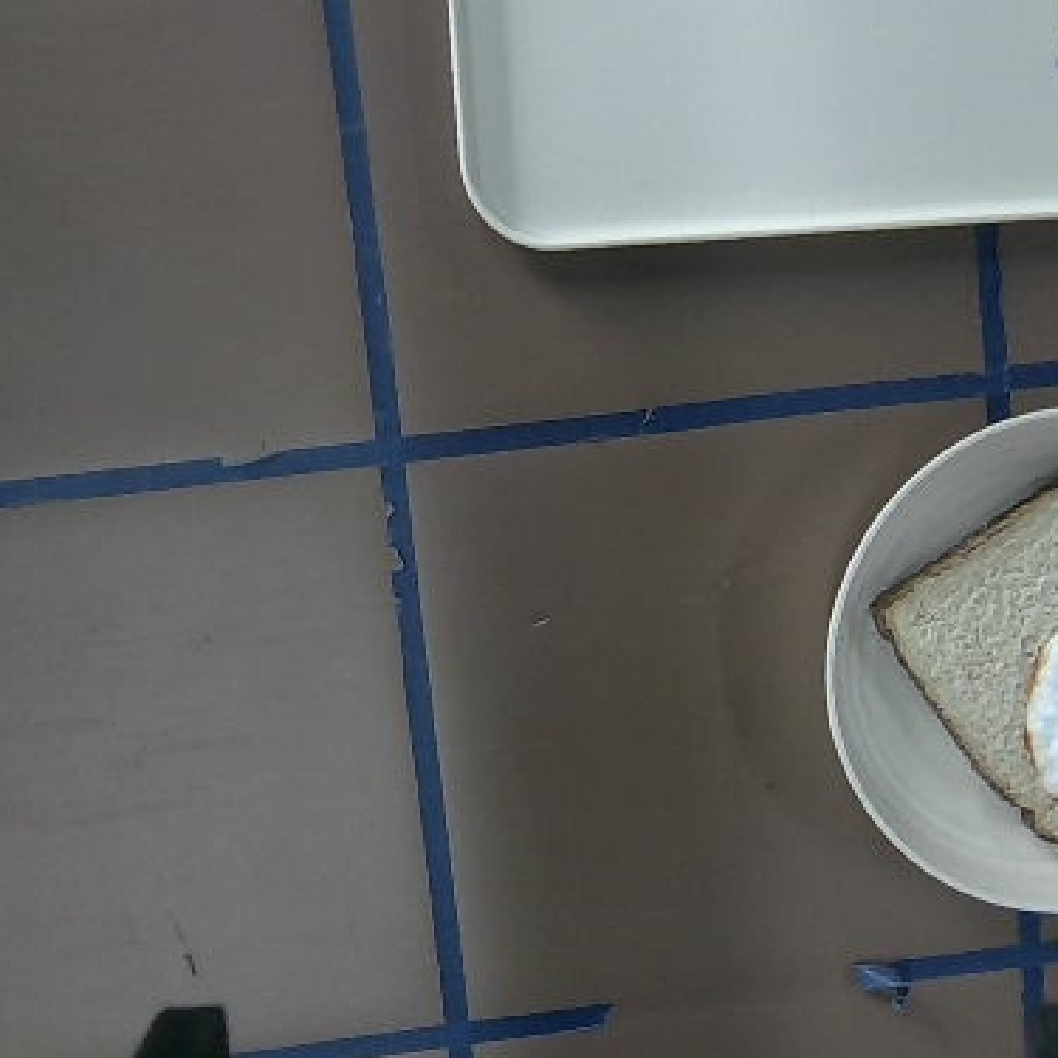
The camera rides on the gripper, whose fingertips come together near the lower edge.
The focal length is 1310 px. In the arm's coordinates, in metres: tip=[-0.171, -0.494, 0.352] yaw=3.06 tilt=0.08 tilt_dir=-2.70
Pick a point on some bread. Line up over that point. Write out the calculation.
Bread: pixel (969, 622)
Where the gripper would land: (489, 651)
Gap right in the picture ~ 0.186 m
Gap up in the picture ~ 0.008 m
Picture right, in the arm's axes = (cos(yaw), sin(yaw)) = (cos(3.06), sin(3.06)) = (-0.997, 0.082)
Picture up, in the arm's axes = (-sin(yaw), cos(yaw)) = (-0.082, -0.997)
Move = gap right * picture right + gap up * picture up = 0.186 * (-0.997, 0.082) + 0.008 * (-0.082, -0.997) = (-0.186, 0.007) m
Target = tip + move = (-0.171, -0.494) + (-0.186, 0.007) = (-0.357, -0.487) m
Distance to move = sqrt((-0.186)**2 + 0.007**2) = 0.186 m
Lined up before moving (within 0.02 m)? 0.186 >= 0.02, so no
